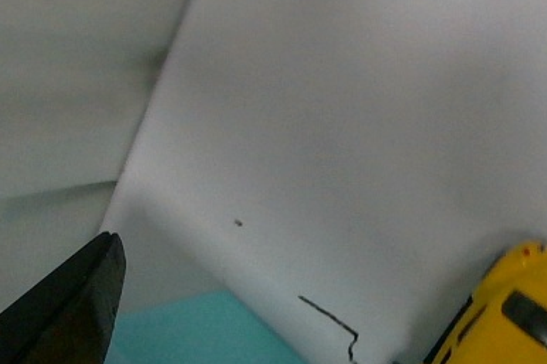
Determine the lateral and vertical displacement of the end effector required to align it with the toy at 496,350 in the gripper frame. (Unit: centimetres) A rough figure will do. right 6 centimeters and down 10 centimeters
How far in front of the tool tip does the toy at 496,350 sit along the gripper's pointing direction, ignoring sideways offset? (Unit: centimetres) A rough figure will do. 5 centimeters
